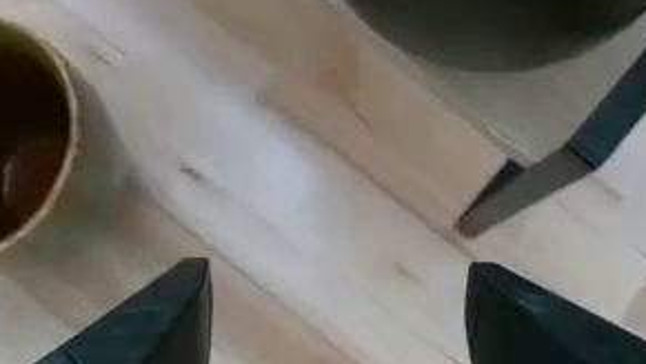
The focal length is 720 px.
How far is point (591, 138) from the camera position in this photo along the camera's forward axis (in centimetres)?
19.9

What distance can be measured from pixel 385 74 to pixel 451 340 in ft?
0.462

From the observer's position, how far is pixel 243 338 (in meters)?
0.357

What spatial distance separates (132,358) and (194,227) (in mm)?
303

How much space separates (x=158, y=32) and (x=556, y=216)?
232mm

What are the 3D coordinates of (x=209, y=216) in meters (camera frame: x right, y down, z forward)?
(-0.059, 0.018, 0.371)

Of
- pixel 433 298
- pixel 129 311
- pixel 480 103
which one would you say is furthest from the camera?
pixel 433 298

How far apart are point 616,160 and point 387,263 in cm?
12.6

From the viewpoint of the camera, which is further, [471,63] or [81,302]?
[81,302]

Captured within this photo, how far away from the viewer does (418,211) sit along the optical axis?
0.368m

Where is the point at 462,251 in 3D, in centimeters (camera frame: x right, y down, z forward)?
(6.9, 3.5, 36.3)

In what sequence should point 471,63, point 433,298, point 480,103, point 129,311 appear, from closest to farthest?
point 129,311 → point 471,63 → point 480,103 → point 433,298

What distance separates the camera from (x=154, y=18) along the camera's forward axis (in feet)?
1.298

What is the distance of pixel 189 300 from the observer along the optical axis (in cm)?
8.7

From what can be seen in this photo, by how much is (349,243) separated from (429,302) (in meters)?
0.049

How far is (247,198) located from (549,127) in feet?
0.635

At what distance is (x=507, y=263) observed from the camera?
0.361 m

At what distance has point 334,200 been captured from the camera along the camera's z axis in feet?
1.217

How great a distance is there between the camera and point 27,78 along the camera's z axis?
12.36 inches

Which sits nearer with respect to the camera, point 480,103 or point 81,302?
point 480,103

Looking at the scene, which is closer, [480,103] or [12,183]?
[480,103]

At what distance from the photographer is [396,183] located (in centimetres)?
37.2

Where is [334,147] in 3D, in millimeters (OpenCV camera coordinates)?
(5, -18, 377)
